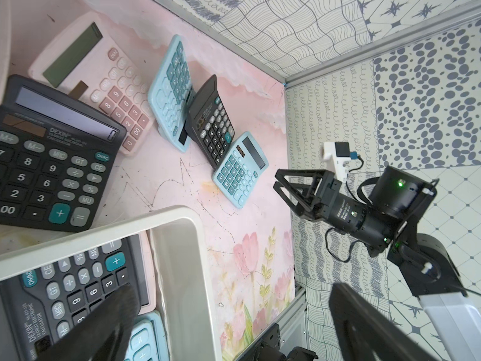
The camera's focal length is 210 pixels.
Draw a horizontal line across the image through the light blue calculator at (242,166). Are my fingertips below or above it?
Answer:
below
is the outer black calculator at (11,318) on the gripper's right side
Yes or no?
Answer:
no
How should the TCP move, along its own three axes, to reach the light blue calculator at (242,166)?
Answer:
0.022m right, 0.114m down, 0.400m forward
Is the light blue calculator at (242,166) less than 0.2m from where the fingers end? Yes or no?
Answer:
no
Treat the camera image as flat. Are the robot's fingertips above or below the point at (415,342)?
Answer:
above
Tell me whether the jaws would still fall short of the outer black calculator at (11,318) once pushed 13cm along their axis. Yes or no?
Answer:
no
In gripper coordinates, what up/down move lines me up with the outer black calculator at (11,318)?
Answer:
0.110m down
